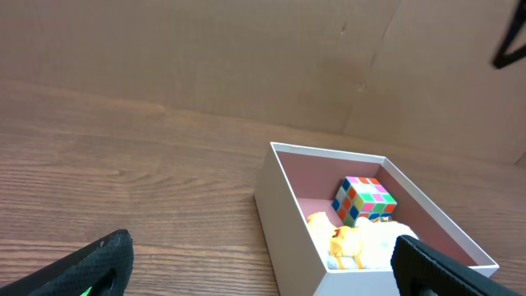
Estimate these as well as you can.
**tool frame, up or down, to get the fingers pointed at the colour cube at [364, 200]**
down

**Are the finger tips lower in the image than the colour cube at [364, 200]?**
yes

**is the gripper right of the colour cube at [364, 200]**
no

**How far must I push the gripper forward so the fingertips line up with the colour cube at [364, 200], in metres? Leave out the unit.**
0.219

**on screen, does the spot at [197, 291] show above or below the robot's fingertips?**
below

